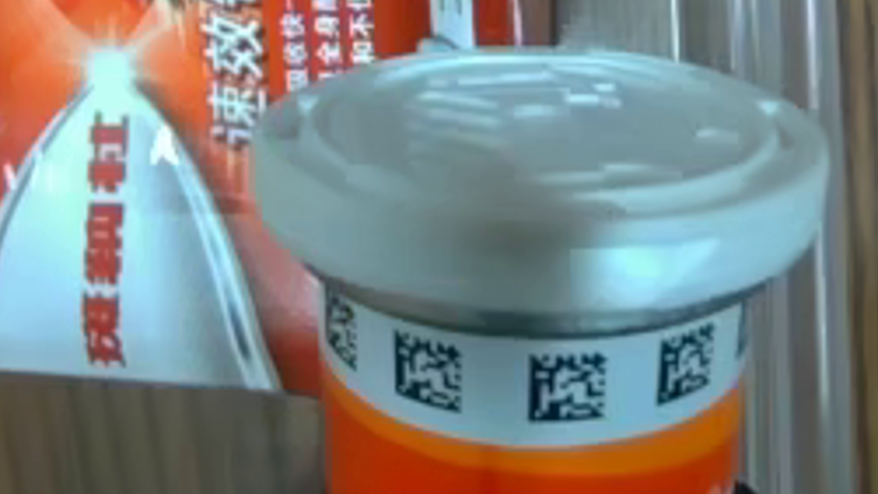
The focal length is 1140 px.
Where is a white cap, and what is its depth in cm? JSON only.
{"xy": [526, 215], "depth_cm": 6.3}
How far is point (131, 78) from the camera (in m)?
0.156
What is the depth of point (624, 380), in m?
0.067
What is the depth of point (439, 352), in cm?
6.7
